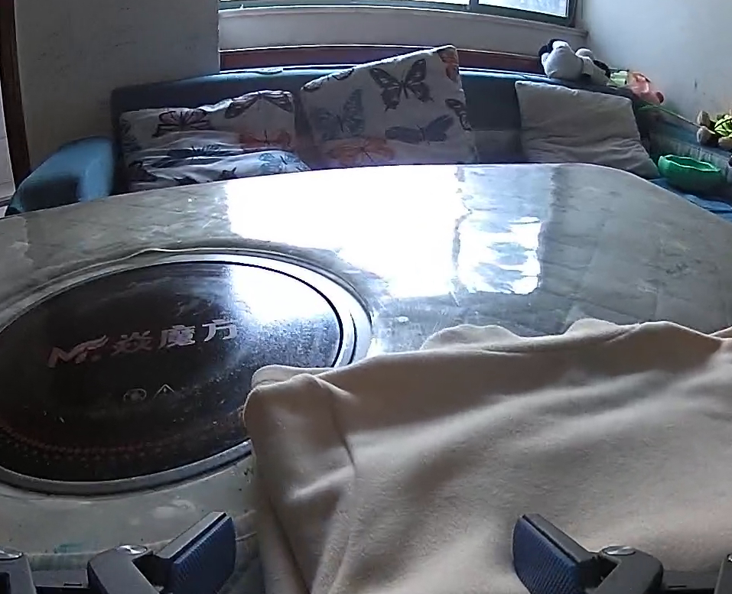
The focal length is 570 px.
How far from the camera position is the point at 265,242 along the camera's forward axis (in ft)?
1.429

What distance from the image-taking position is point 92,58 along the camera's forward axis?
5.971 ft

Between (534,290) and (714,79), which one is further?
(714,79)

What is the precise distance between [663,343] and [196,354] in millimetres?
241

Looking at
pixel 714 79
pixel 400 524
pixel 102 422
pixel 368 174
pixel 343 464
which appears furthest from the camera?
pixel 714 79

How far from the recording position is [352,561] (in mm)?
140

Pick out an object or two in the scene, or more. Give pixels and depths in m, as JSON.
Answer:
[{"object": "round black cooktop", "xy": [143, 359], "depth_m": 0.290}, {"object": "cream garment", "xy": [564, 445], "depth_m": 0.190}, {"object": "quilt-patterned table", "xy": [525, 245], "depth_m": 0.436}]

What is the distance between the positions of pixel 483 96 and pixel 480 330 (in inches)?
83.92

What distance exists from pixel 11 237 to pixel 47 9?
5.847 feet

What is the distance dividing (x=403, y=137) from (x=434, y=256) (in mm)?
1696

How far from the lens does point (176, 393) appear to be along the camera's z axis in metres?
0.262

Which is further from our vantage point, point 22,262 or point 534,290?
point 22,262

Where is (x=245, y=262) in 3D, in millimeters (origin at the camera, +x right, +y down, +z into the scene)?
(-86, -26, 404)

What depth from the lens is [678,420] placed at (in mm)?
205

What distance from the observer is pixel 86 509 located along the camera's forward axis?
0.190 metres

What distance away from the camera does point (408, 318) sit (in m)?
0.320

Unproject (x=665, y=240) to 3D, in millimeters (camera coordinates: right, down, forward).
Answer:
(276, -61, 474)

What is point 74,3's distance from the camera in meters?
1.708
